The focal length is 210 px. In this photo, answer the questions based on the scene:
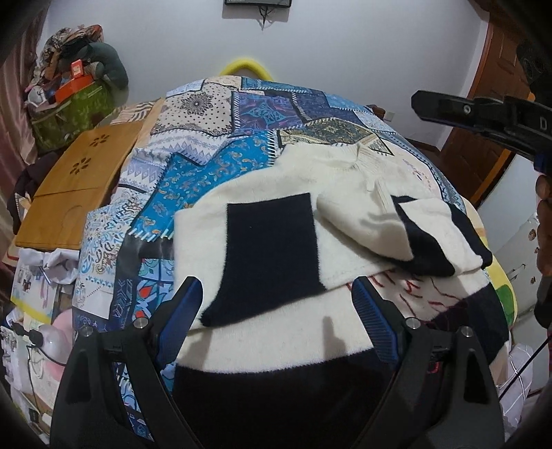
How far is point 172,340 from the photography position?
71 mm

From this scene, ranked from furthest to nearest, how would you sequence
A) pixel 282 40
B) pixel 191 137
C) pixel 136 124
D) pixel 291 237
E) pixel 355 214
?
pixel 282 40 → pixel 136 124 → pixel 191 137 → pixel 291 237 → pixel 355 214

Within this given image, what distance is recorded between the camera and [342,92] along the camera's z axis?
136.1cm

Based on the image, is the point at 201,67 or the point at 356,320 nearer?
the point at 356,320

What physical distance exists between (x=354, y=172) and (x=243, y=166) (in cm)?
17.8

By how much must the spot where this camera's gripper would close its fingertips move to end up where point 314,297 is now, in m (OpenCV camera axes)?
(0.032, 0.027, 0.037)

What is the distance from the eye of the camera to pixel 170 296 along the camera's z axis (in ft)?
0.709

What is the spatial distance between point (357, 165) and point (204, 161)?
328 millimetres

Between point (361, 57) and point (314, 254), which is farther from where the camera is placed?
point (361, 57)

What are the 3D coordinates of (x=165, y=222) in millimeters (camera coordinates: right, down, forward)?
(-156, 0, 268)

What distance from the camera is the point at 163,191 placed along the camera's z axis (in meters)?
0.321

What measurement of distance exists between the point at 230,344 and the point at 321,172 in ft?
0.805

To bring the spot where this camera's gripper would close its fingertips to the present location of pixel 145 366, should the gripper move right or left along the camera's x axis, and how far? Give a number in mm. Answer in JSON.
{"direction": "left", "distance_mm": 42}

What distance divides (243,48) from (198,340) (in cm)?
151.3

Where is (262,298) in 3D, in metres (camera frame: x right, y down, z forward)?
(-0.012, 0.063, 0.169)

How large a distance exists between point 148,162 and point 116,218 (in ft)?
0.541

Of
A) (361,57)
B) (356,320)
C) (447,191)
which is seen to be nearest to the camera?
(356,320)

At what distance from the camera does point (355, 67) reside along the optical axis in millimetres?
1186

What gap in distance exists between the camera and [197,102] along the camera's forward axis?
1.734ft

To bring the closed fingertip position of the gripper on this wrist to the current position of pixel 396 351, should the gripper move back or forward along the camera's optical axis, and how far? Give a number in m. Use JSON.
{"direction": "back", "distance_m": 0.072}

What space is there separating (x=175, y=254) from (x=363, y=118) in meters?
0.681

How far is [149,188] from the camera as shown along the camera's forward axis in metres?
0.350

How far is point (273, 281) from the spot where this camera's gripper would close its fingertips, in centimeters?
5.5

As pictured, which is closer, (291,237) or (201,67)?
(291,237)

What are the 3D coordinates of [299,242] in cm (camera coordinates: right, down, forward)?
(2.3, 2.0, 21.3)

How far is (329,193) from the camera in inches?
9.30

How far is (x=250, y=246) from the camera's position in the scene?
0.729 feet
